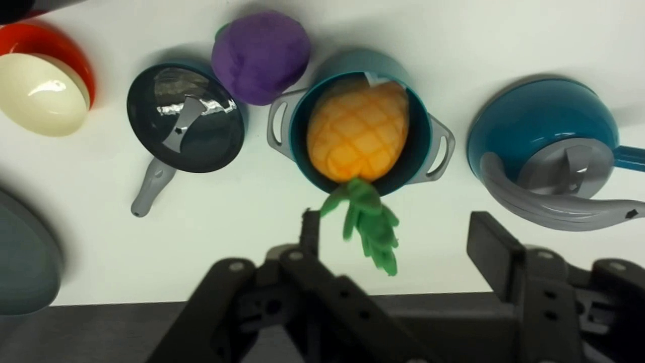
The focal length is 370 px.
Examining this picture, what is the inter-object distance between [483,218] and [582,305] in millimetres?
47

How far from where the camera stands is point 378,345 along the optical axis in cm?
7.6

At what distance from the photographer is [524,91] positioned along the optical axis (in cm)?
32.6

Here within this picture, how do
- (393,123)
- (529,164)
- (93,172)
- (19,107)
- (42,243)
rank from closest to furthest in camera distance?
(393,123), (529,164), (19,107), (93,172), (42,243)

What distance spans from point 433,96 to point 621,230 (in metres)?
0.28

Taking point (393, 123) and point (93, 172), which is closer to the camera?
point (393, 123)

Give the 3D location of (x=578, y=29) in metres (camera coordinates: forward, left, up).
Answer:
(0.312, -0.215, 0.129)

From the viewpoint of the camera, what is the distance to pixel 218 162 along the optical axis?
372mm

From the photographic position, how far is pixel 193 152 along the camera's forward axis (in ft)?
1.19

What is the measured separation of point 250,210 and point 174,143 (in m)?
0.12

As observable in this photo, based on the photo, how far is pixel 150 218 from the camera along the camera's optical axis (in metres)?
0.46

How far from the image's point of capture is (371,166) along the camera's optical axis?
0.869 ft

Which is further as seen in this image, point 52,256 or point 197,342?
point 52,256

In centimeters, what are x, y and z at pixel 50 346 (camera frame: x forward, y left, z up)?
(108.3, 80.0, -48.1)

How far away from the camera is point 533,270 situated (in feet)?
0.36

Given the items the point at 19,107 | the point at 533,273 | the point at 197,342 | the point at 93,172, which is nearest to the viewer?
the point at 197,342

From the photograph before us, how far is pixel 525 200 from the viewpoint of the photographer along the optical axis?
0.933 ft

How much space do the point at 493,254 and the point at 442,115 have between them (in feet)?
0.80

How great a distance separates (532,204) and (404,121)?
117 millimetres

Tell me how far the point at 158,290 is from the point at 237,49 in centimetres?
39.7

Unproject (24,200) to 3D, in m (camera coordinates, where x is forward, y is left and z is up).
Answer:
(0.463, 0.374, -0.023)

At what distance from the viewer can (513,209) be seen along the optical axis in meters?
0.29

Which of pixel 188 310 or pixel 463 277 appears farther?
pixel 463 277
